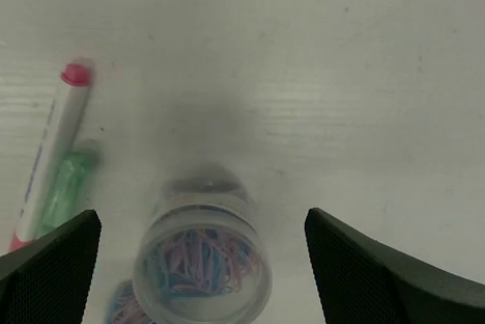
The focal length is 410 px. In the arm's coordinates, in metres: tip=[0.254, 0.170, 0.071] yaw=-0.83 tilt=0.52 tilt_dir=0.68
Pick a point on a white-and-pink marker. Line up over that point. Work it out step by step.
White-and-pink marker: at (65, 114)
Where the gripper would land: (200, 158)
Offset right in the picture ≈ -0.060 m
Offset up in the picture ≈ 0.025 m
Picture right, in the arm's axes = (cos(yaw), sin(yaw)) = (cos(-0.83), sin(-0.83)) = (0.675, -0.738)
Picture up, in the arm's axes = (-sin(yaw), cos(yaw)) = (0.738, 0.675)
Move = offset right × picture right + offset up × picture up = -0.060 × (0.675, -0.738) + 0.025 × (0.738, 0.675) = (-0.022, 0.061) m
Goal = tip + move = (0.254, 0.170) + (-0.022, 0.061) = (0.232, 0.231) m
Length of the move = √((-0.022)² + 0.061²) = 0.065 m
Lined up before the move (within 0.02 m)? 0.065 ≥ 0.02, so no
